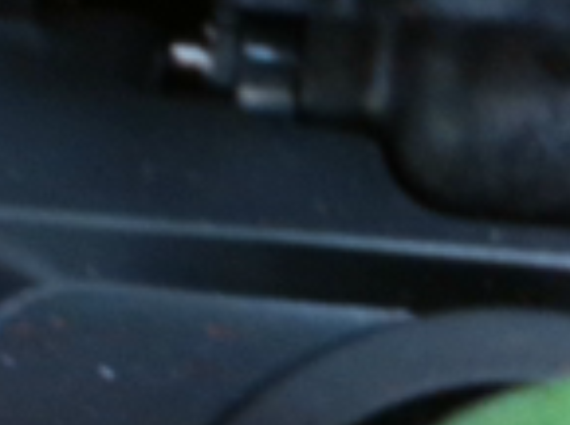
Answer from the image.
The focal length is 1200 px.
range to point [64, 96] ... 0.10 m
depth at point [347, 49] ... 0.10 m
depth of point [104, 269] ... 0.10 m
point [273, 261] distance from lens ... 0.09 m
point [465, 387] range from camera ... 0.09 m
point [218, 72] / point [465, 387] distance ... 0.03 m
